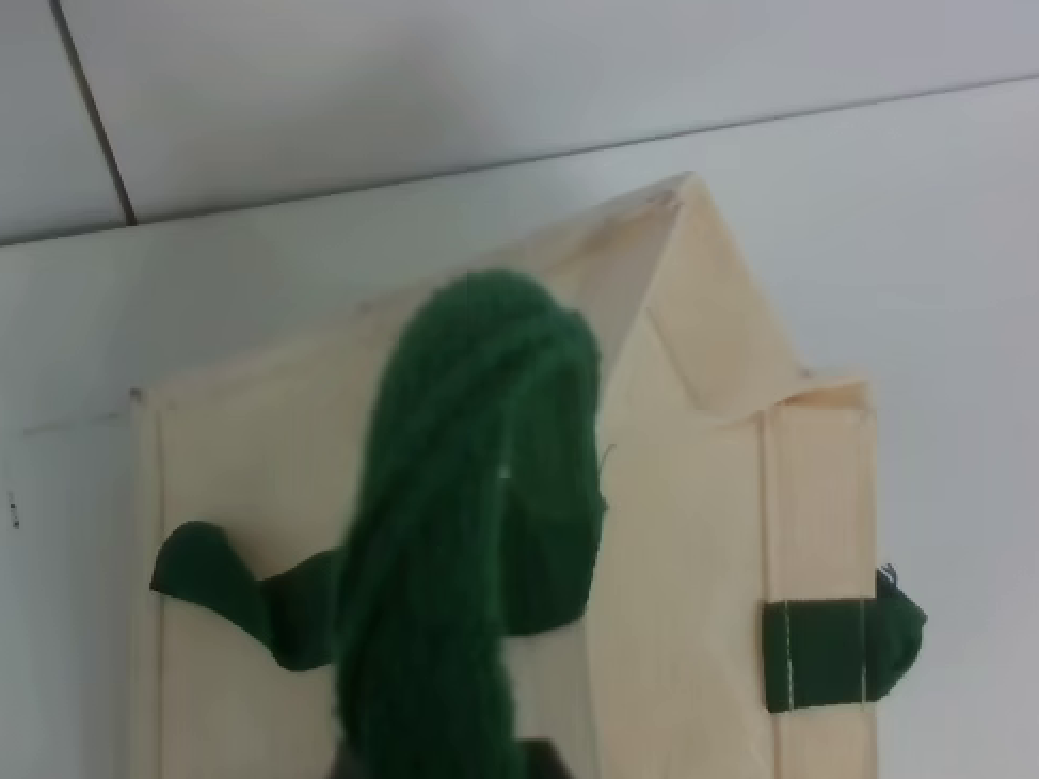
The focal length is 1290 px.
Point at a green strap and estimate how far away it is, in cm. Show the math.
Position in the image: (833, 652)
Endpoints: (839, 599), (850, 703)
Apparent size = sqrt((850 - 839)^2 + (703 - 599)^2) = 105 px
Physical size: about 3.7 cm
Distance = focal length * physical size / apparent size = 1290 * 3.7 / 105 = 45.5 cm
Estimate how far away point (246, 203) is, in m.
0.56
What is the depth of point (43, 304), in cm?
53.3
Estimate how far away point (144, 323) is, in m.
0.53
